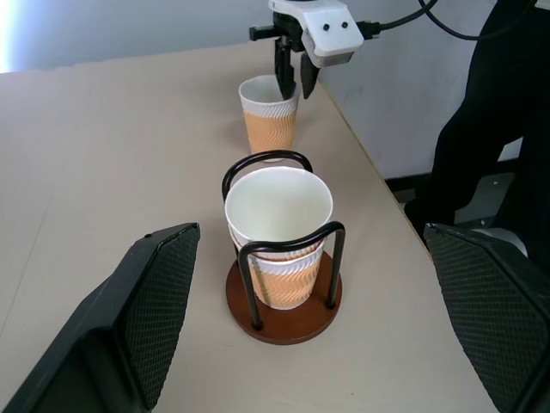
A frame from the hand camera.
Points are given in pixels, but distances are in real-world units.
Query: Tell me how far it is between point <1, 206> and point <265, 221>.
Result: Around 35.7 centimeters, point to point.
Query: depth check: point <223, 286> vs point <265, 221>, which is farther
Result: Point <223, 286> is farther.
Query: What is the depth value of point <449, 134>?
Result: It's roughly 79.1 centimeters from the lens.
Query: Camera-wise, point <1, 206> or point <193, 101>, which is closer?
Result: Point <1, 206> is closer to the camera.
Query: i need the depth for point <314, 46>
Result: 28.6 centimeters or so.
